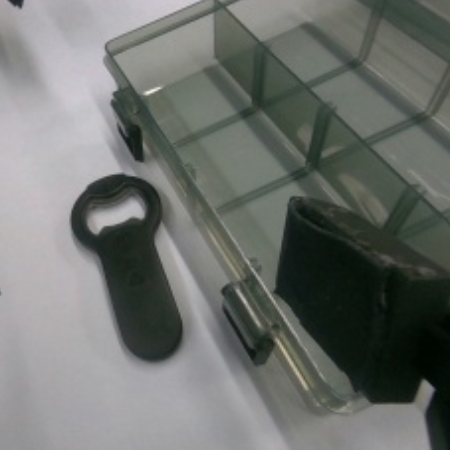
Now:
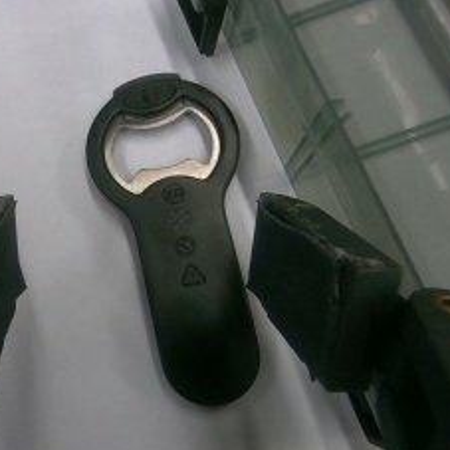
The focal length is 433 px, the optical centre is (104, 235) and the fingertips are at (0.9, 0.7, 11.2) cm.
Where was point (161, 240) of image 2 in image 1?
[116, 261]
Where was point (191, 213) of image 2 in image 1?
[134, 245]
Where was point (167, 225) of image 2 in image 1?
[120, 253]
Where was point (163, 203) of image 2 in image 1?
[117, 242]
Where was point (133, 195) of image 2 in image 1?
[100, 240]
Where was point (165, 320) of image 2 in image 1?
[121, 307]
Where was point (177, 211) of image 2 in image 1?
[125, 245]
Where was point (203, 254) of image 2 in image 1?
[142, 267]
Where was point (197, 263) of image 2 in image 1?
[138, 272]
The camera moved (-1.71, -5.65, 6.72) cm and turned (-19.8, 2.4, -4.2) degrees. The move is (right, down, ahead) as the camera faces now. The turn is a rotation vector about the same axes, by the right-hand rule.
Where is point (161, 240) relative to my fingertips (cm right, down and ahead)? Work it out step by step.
Match in image 1: (116, 261)
Lens distortion: small
Corrected for the turn = (116, 261) rotated by (19.8, -2.4, 4.2) degrees = (101, 108)
Shift in y = 108 - 240 = -132 px
Pixels from centre = 108 - 235 = -127 px
Depth = (focal length × move down - pixels from centre × move ahead) / shift = (433 × (-5.65) - (-127) × 6.72) / (-132) = (-2446.45 - (-853.44)) / (-132) = -1593.01 / (-132) = 12.1 cm
Right of the camera = (x - centre x) × depth / focal length = (161 - 104) × 12.1 / 433 = 1.6 cm
Down from the camera = (y - centre y) × depth / focal length = (240 - 235) × 12.1 / 433 = 0.1 cm
From the fingertips = (right, down, depth) - fingertips = (1.6, 0.1, 12.1) - (0.9, 0.7, 11.2) = (0.7, -0.6, 0.9) cm
Between the fingers? maybe
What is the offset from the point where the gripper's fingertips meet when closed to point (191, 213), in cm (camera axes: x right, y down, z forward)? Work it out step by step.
Match in image 1: (134, 245)
Lens distortion: small
Corrected for the turn = (134, 245) rotated by (19.8, -2.4, 4.2) degrees = (122, 92)
Shift in y = 92 - 213 = -121 px
Pixels from centre = 92 - 235 = -143 px
Depth = (focal length × move down - pixels from centre × move ahead) / shift = (433 × (-5.65) - (-143) × 6.72) / (-121) = (-2446.45 - (-960.96)) / (-121) = -1485.49 / (-121) = 12.3 cm
Right of the camera = (x - centre x) × depth / focal length = (191 - 104) × 12.3 / 433 = 2.5 cm
Down from the camera = (y - centre y) × depth / focal length = (213 - 235) × 12.3 / 433 = -0.6 cm
From the fingertips = (right, down, depth) - fingertips = (2.5, -0.6, 12.3) - (0.9, 0.7, 11.2) = (1.6, -1.3, 1.1) cm
Between the fingers? maybe
